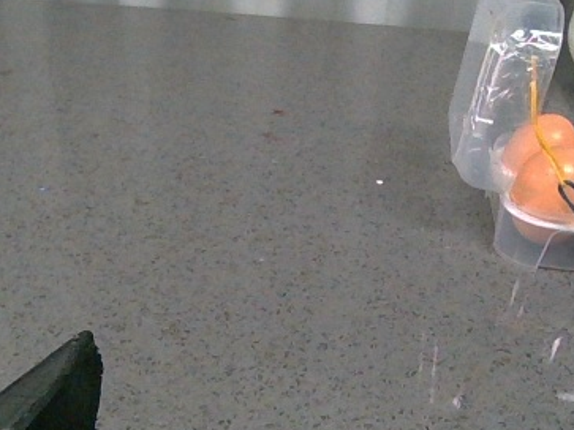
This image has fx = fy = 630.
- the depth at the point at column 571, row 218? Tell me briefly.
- Around 32.0 cm.
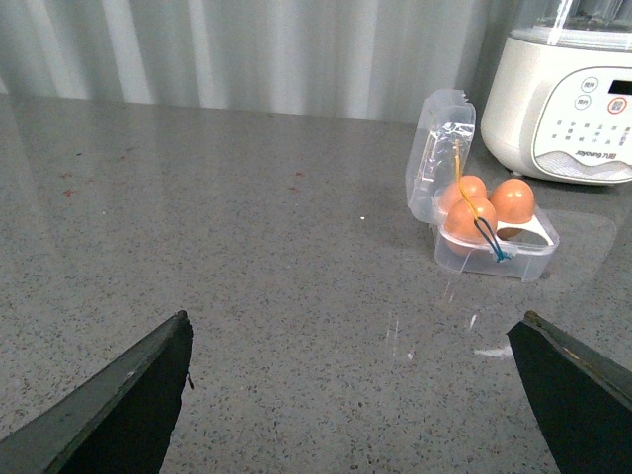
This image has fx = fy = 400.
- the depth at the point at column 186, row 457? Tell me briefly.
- Around 20.1 cm.
